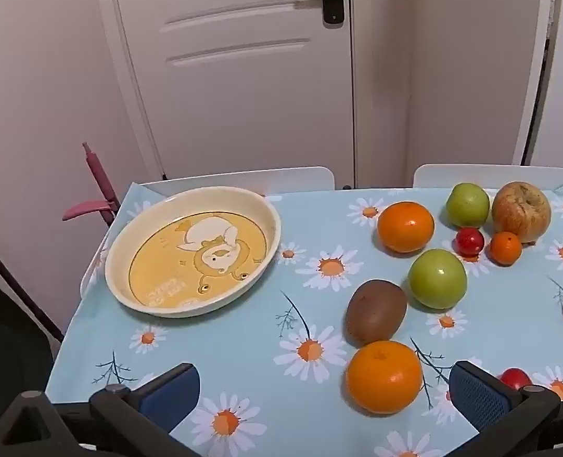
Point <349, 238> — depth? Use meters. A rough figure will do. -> 0.43
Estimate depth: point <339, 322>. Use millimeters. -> 346
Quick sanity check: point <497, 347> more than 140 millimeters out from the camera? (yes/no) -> Yes.
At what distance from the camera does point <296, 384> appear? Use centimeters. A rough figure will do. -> 30
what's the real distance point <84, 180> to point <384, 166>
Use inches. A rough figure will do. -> 42
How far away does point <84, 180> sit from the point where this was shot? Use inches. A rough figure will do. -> 43
